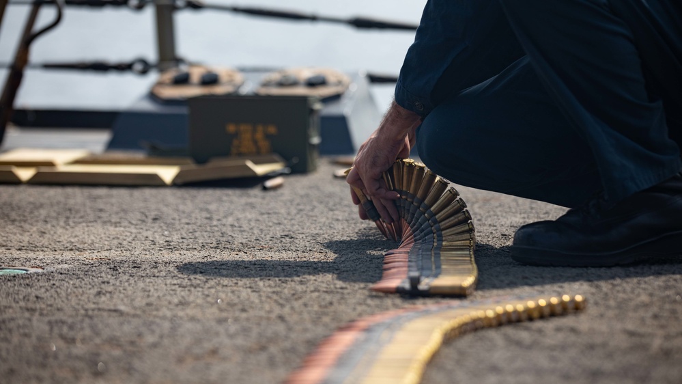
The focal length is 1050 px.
**Question:** Based on this photo, what's the distance between the olive green ammo box at (x=256, y=128) and the linked ammunition belt at (x=415, y=337)?
**Answer:** About 1.56 meters.

**Question:** Compute the depth of the olive green ammo box at (x=256, y=128) in camera coordinates.
**Answer:** Estimated at 2.60 meters.

**Question:** Need depth of the linked ammunition belt at (x=415, y=337) from the camera.
**Answer:** Maybe 1.10 meters.

